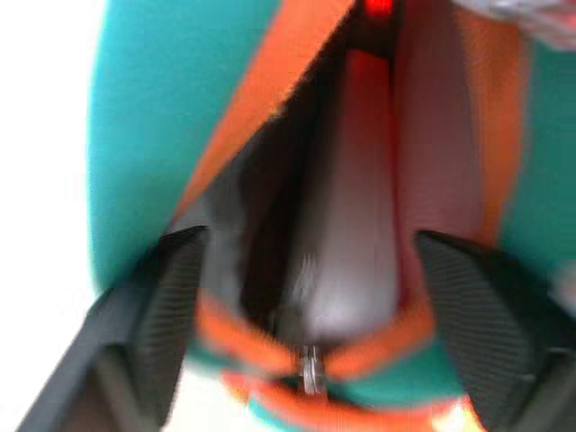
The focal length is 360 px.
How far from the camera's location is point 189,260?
8.4 cm

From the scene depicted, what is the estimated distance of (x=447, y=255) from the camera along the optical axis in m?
0.085

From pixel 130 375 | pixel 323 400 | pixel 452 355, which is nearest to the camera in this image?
pixel 130 375

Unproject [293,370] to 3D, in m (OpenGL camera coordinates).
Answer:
(0.002, -0.056, -0.129)

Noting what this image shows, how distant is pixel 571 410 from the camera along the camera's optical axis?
0.058 m

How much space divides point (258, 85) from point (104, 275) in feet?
0.169

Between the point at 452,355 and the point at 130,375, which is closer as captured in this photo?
the point at 130,375

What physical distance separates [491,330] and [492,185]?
3.2cm

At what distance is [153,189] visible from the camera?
75 millimetres

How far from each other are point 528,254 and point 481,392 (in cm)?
3.1

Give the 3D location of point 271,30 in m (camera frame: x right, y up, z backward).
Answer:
(-0.003, 0.034, -0.064)

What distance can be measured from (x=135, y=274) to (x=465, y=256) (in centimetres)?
7.2

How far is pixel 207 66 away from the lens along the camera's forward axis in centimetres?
6.5

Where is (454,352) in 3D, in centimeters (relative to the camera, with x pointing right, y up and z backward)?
(4.0, -3.2, -8.3)

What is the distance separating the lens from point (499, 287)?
7.0cm

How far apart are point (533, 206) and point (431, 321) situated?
44 mm

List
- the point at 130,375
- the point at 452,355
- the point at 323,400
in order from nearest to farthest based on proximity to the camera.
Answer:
the point at 130,375
the point at 452,355
the point at 323,400

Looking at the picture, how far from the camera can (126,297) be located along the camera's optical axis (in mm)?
67

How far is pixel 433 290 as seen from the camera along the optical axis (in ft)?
0.313

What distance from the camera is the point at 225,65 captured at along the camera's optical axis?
65 millimetres

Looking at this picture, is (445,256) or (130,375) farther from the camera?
(445,256)
